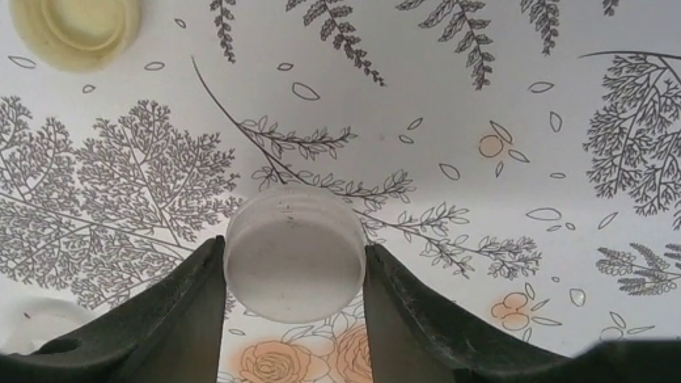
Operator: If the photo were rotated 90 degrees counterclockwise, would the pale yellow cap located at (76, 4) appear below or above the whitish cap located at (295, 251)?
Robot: below
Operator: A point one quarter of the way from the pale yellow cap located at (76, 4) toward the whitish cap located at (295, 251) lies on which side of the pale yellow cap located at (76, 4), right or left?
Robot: right
